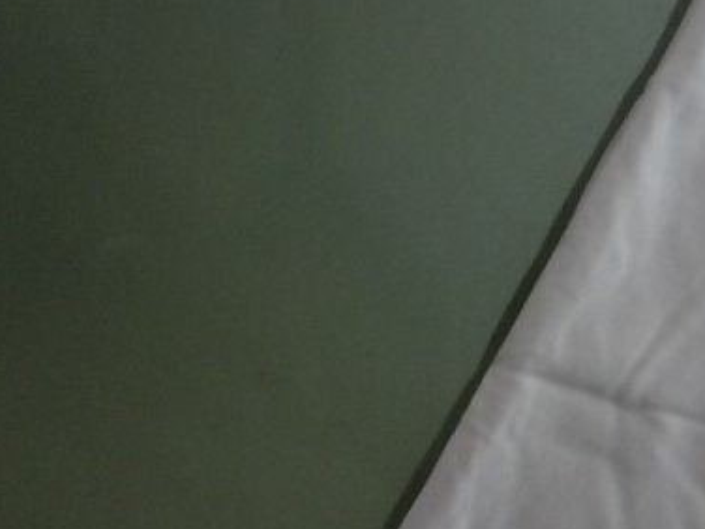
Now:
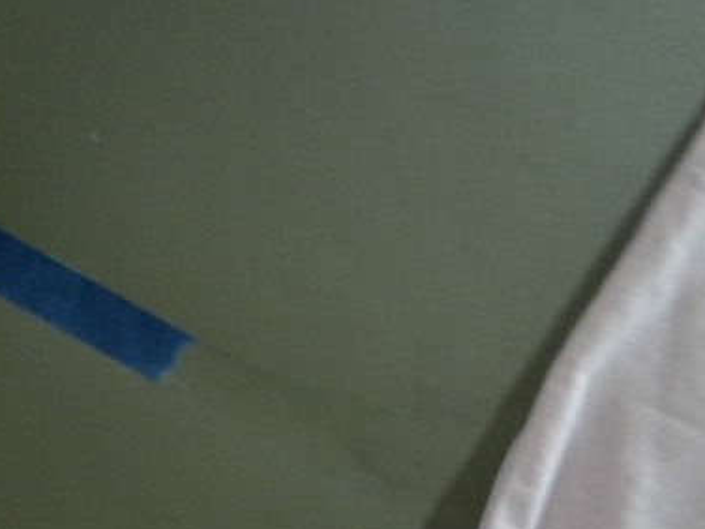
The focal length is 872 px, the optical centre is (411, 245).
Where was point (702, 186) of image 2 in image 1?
[481, 436]
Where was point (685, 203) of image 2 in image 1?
[471, 445]
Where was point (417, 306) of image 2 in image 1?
out of view
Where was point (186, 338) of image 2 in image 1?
out of view
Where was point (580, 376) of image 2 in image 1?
out of view
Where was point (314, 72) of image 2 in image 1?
[159, 363]
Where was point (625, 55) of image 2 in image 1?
[417, 329]
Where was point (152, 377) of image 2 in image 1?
out of view
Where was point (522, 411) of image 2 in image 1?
out of view
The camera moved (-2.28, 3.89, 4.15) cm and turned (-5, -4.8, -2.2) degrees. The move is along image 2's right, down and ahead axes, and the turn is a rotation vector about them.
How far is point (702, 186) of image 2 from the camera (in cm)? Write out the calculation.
Match in image 1: (481, 436)
Lens distortion: small
With the camera's turn undone = (481, 436) rotated by (5, 4.8, 2.2) degrees = (548, 363)
Disparity in y = 363 - 186 = 177 px
Pixels from centre = 363 - 245 = 118 px
Depth = (focal length * move down - pixels from centre * move ahead) / disparity = (872 * 3.89 - 118 * 4.15) / 177 = (3392.08 - 489.7) / 177 = 2902.38 / 177 = 16.4 cm
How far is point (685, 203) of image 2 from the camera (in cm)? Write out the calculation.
Match in image 1: (471, 445)
Lens distortion: small
With the camera's turn undone = (471, 445) rotated by (5, 4.8, 2.2) degrees = (537, 371)
Disparity in y = 371 - 203 = 168 px
Pixels from centre = 371 - 245 = 126 px
Depth = (focal length * move down - pixels from centre * move ahead) / disparity = (872 * 3.89 - 126 * 4.15) / 168 = (3392.08 - 522.9) / 168 = 2869.18 / 168 = 17.1 cm
